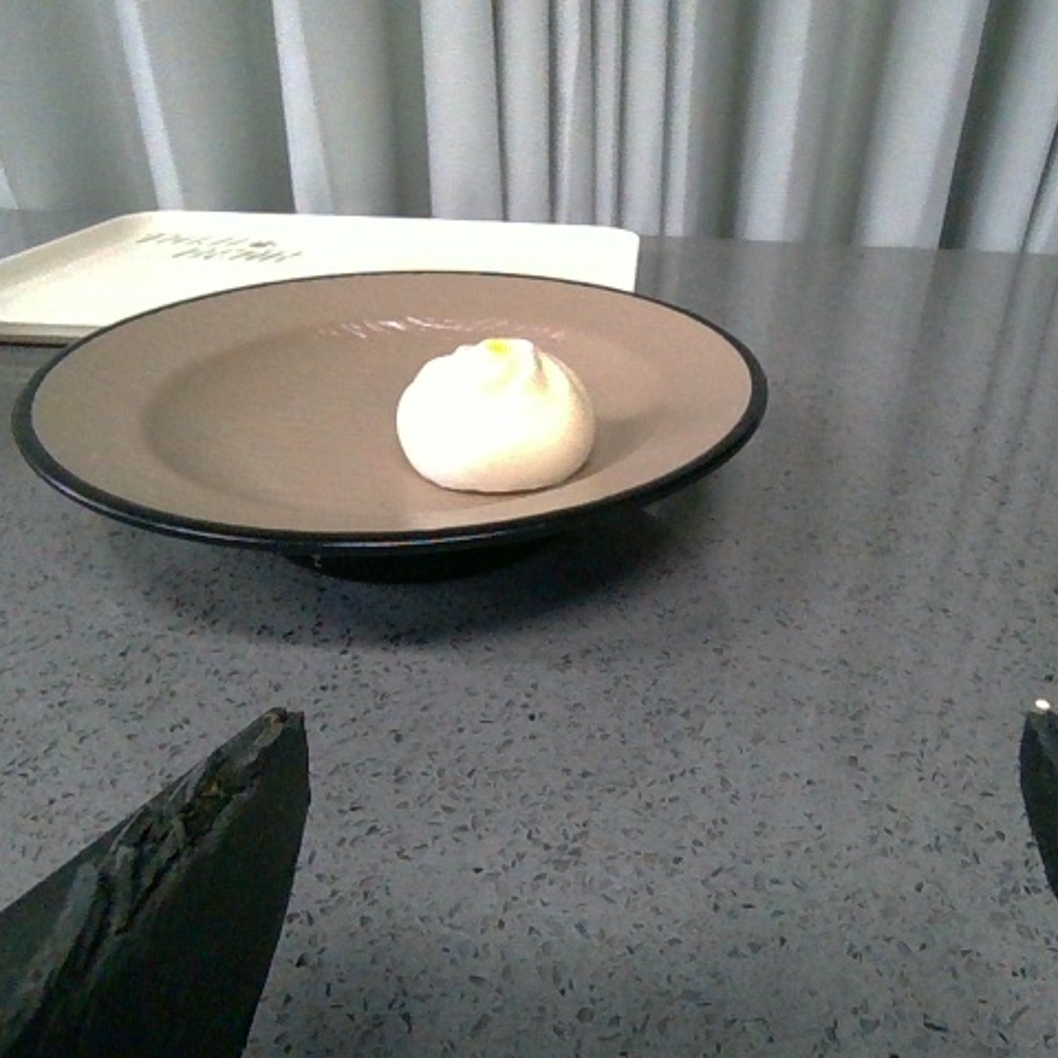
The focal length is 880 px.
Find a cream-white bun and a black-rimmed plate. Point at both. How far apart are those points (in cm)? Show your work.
Cream-white bun: at (497, 417), depth ≈ 24.6 cm
Black-rimmed plate: at (135, 406), depth ≈ 26.5 cm
Difference in the image plane ≈ 11.2 cm
Depth difference = 26.5 − 24.6 = 1.9 cm
Total distance = √(difference in the image plane² + depth difference²) = √(11.2² + 1.9²) = 11.4 cm
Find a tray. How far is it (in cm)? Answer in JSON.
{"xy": [201, 252], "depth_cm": 61.9}
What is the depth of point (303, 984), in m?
0.15
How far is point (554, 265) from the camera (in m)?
0.59
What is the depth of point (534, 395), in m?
0.25
